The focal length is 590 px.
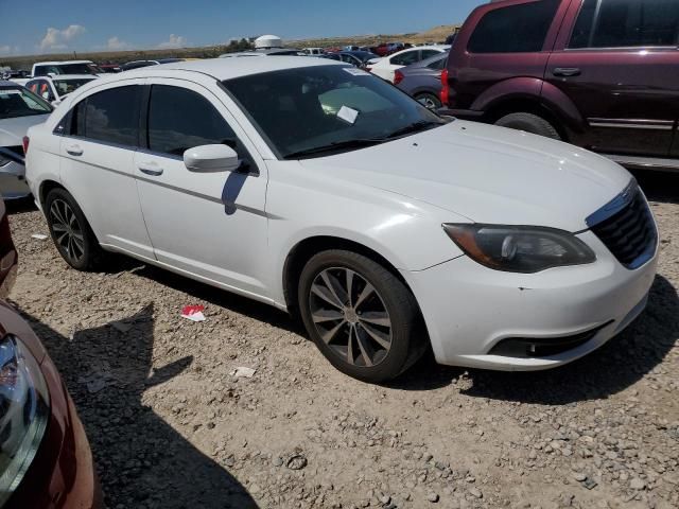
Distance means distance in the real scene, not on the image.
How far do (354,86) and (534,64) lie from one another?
2424 millimetres

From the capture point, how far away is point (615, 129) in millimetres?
5289

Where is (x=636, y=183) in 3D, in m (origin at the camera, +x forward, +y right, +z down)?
(3.34, 1.67, -0.40)

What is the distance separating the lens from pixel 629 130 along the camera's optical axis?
522 centimetres

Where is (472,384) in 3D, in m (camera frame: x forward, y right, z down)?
(3.05, 0.69, 0.67)

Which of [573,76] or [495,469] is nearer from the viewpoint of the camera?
[495,469]

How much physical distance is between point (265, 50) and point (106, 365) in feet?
33.3

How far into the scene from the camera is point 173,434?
9.54 ft

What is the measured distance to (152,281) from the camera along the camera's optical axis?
15.5 feet

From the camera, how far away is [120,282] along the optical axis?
15.6 ft

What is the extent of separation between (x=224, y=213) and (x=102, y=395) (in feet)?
3.93

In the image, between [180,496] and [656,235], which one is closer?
[180,496]

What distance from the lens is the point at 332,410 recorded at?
9.69ft

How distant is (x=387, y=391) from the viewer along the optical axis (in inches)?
120

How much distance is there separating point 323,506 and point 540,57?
4693mm

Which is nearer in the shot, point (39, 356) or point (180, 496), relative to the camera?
point (39, 356)

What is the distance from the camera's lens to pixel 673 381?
293 centimetres

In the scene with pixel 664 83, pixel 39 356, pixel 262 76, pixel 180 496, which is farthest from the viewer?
pixel 664 83

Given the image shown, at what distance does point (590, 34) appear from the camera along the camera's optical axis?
5.36 m

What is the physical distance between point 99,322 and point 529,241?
2974 mm

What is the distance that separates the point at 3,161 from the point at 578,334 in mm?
6898

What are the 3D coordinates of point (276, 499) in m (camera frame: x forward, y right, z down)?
(2.46, -0.26, 1.02)

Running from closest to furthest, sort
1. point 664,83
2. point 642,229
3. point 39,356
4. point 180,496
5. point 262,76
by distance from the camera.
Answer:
point 39,356
point 180,496
point 642,229
point 262,76
point 664,83
